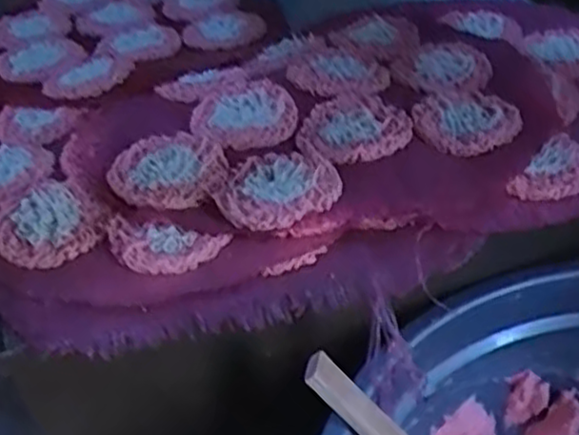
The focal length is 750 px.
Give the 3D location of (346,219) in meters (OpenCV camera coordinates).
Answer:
(0.035, 0.001, 0.463)

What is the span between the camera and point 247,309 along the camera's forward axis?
0.43 m

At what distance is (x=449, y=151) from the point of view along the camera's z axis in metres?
0.51

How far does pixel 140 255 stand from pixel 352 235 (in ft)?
0.43

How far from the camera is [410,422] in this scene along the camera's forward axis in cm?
50.2

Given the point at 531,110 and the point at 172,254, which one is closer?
the point at 172,254

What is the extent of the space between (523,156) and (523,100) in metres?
0.07

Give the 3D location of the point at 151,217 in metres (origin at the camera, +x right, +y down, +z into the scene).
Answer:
(-0.086, 0.000, 0.470)

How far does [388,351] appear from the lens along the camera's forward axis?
45.9 cm

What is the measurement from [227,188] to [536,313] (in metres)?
0.24

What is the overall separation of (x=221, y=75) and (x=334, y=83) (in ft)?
0.31

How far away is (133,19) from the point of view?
2.440ft

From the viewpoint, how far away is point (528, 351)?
0.54m

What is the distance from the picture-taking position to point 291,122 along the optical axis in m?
0.54

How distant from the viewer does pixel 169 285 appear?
441mm

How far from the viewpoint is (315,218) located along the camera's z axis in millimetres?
454

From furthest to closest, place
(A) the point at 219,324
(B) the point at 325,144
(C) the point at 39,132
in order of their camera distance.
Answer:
(C) the point at 39,132
(B) the point at 325,144
(A) the point at 219,324

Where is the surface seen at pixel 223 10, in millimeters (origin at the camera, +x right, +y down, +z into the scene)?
(-66, -207, 749)

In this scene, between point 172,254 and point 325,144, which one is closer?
point 172,254

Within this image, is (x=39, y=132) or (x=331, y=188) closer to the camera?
(x=331, y=188)

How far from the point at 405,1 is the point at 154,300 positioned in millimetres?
431

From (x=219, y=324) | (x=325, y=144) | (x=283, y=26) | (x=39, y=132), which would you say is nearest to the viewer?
(x=219, y=324)

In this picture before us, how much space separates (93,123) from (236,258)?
195mm
